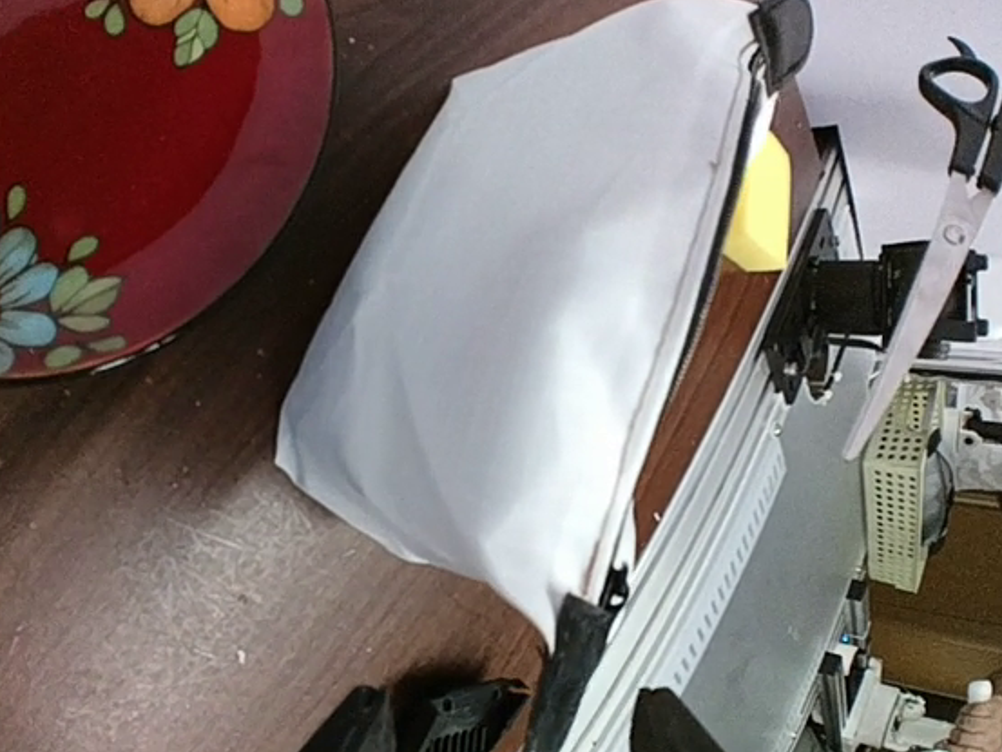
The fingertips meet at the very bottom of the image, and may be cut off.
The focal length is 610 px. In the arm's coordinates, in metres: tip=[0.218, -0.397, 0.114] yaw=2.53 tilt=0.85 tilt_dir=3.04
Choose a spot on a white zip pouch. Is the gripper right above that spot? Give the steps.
White zip pouch: pixel (497, 357)
Going straight down, the gripper lands at: (263, 565)
Gap right in the picture ≈ 0.016 m
Gap up in the picture ≈ 0.060 m
Picture right, in the arm's axes = (cos(yaw), sin(yaw)) = (cos(2.53), sin(2.53)) = (-0.819, 0.574)
Picture up, in the arm's axes = (-sin(yaw), cos(yaw)) = (-0.574, -0.819)
Move = gap right × picture right + gap up × picture up = 0.016 × (-0.819, 0.574) + 0.060 × (-0.574, -0.819) = (-0.048, -0.040) m
Target = tip + move = (0.218, -0.397) + (-0.048, -0.040) = (0.170, -0.437) m
Length of the move = √((-0.048)² + (-0.040)²) = 0.062 m
Lined up (within 0.02 m)? 0.062 ≥ 0.02, so no
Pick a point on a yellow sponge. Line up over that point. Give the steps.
Yellow sponge: pixel (758, 234)
Going straight down, the gripper lands at: (263, 565)
Gap right in the picture ≈ 0.272 m
Gap up in the picture ≈ 0.140 m
Picture right, in the arm's axes = (cos(yaw), sin(yaw)) = (cos(2.53), sin(2.53)) = (-0.819, 0.574)
Picture up, in the arm's axes = (-sin(yaw), cos(yaw)) = (-0.574, -0.819)
Move = gap right × picture right + gap up × picture up = 0.272 × (-0.819, 0.574) + 0.140 × (-0.574, -0.819) = (-0.303, 0.041) m
Target = tip + move = (0.218, -0.397) + (-0.303, 0.041) = (-0.085, -0.356) m
Length of the move = √((-0.303)² + 0.041²) = 0.306 m
Lined up before the move (within 0.02 m)? 0.306 ≥ 0.02, so no
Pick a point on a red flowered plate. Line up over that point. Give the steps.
Red flowered plate: pixel (122, 104)
Going straight down, the gripper lands at: (263, 565)
Gap right in the picture ≈ -0.047 m
Gap up in the picture ≈ 0.127 m
Picture right, in the arm's axes = (cos(yaw), sin(yaw)) = (cos(2.53), sin(2.53)) = (-0.819, 0.574)
Picture up, in the arm's axes = (-sin(yaw), cos(yaw)) = (-0.574, -0.819)
Move = gap right × picture right + gap up × picture up = -0.047 × (-0.819, 0.574) + 0.127 × (-0.574, -0.819) = (-0.034, -0.131) m
Target = tip + move = (0.218, -0.397) + (-0.034, -0.131) = (0.184, -0.528) m
Length of the move = √((-0.034)² + (-0.131)²) = 0.135 m
Lined up before the move (within 0.02 m)? 0.135 ≥ 0.02, so no
